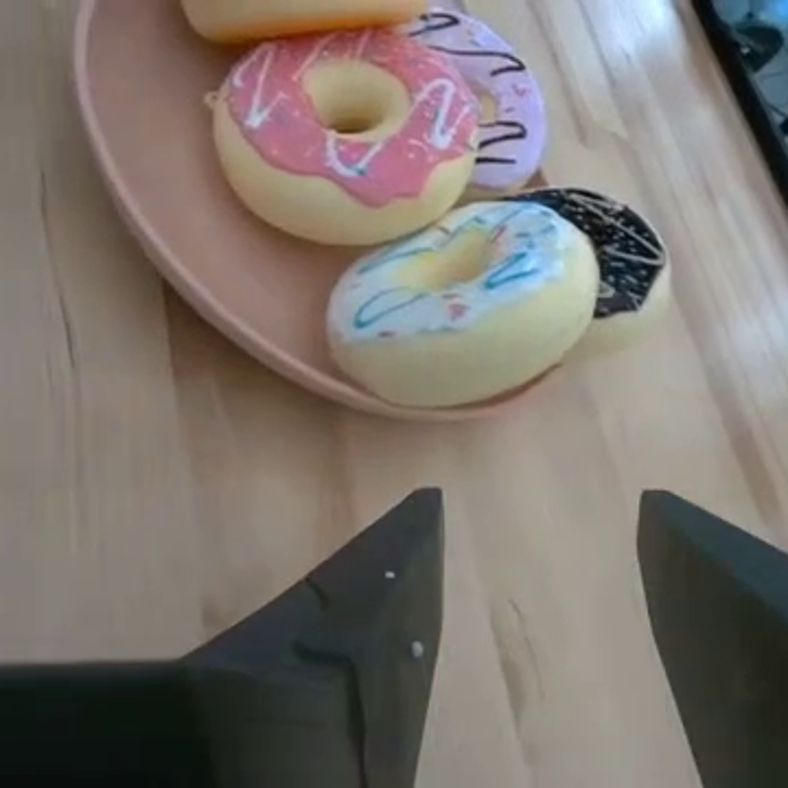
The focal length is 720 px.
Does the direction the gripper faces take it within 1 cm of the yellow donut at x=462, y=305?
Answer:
no
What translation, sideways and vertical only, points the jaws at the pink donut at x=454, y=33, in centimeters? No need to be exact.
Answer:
The end effector points straight at the pink donut at x=454, y=33 after shifting 2 cm left and 9 cm up.
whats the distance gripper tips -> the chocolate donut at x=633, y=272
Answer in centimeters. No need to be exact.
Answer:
From the end effector fingertips to the chocolate donut at x=633, y=272 it is 17 cm.
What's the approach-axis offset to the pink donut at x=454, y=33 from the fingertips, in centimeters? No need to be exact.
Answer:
The fingertips would come level with the pink donut at x=454, y=33 after a forward move of 21 cm.
